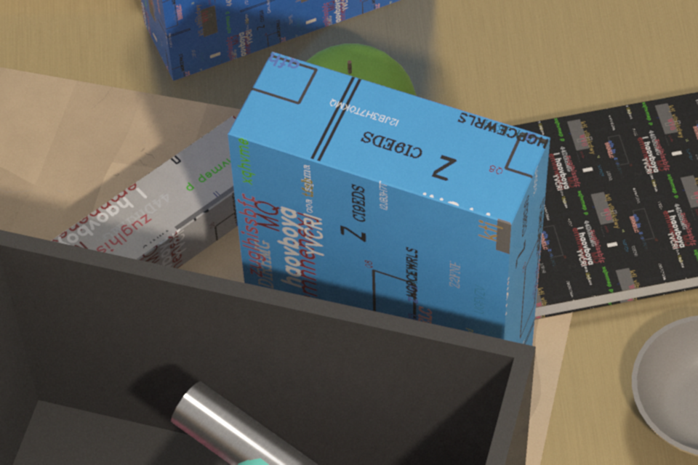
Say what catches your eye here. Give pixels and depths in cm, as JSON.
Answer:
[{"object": "box", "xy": [387, 201], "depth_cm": 120.3}]

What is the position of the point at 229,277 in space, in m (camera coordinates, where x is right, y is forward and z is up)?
(-0.073, 1.413, -0.028)

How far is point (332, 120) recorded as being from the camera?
1214 millimetres

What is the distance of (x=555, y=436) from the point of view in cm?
134.8

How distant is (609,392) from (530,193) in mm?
208

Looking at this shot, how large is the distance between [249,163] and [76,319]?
13.6 cm

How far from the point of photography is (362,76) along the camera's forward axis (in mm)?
1402

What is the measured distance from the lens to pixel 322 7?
4.934 feet

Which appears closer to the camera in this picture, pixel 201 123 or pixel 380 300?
pixel 380 300

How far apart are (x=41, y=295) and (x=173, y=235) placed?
146 millimetres

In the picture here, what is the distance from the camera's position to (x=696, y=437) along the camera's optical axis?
1341 millimetres

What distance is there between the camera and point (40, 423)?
135.6 centimetres

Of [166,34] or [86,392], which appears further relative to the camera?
[166,34]

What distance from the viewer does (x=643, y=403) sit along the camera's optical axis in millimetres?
1333

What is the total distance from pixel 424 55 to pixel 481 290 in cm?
30.8

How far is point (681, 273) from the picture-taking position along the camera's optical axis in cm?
139.0

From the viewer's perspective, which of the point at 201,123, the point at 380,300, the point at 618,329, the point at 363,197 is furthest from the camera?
the point at 201,123

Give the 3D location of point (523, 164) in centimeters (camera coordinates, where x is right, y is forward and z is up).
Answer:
(9.1, 119.5, 3.5)
